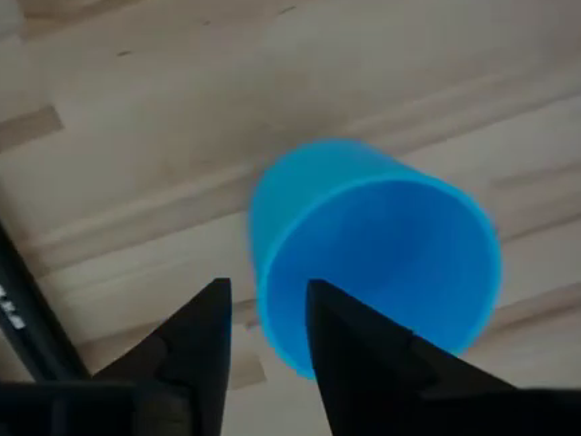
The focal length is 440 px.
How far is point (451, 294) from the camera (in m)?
0.17
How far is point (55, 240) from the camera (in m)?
0.24
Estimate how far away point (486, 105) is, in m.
0.22
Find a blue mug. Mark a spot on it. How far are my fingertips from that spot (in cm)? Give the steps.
Where the fingertips would meet: at (275, 304), depth ~ 11.0 cm
Blue mug: at (368, 226), depth ~ 23.3 cm
Ahead = object depth - fingertip depth = 23.3 - 11.0 = 12.3 cm
Right of the fingertips ~ 6.1 cm
Down from the fingertips ~ -2.0 cm
Straight-line distance = sqrt(ahead**2 + right**2 + down**2) = sqrt(12.3**2 + 6.1**2 + (-2.0)**2) = 13.9 cm
